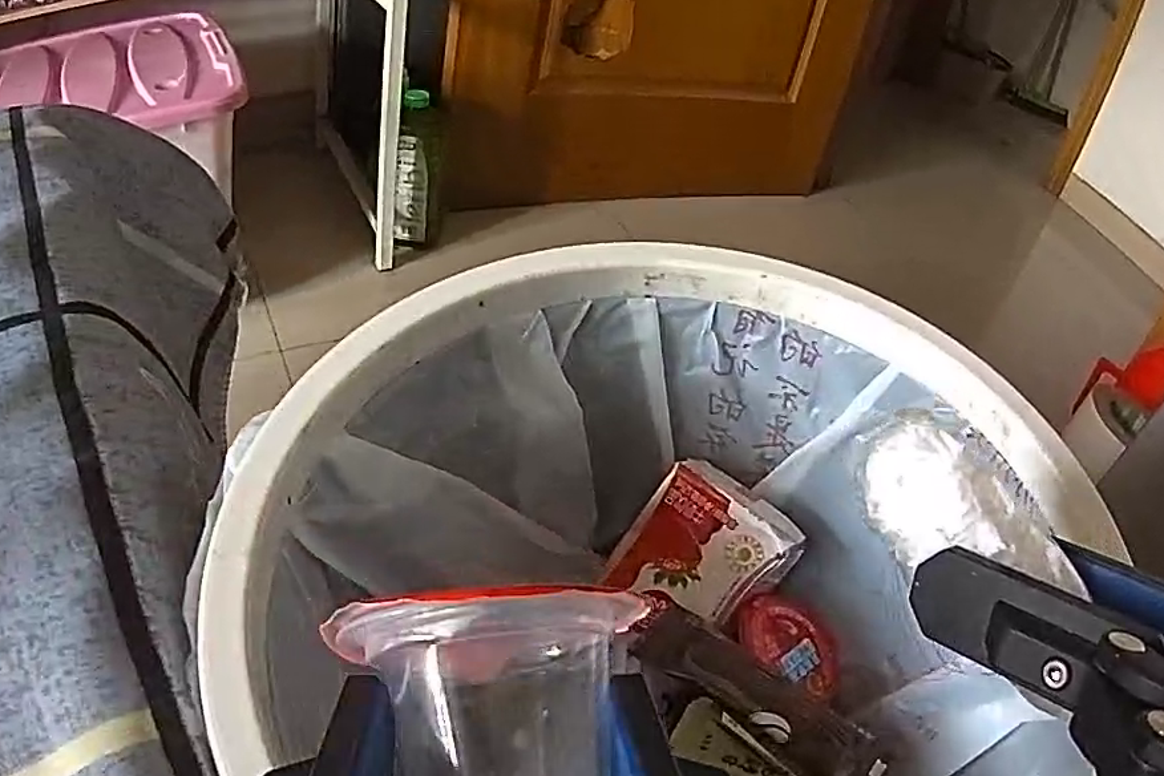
The width of the strawberry carton is 0.048 metres.
Seen from the camera, the strawberry carton lies at a depth of 0.279 metres.
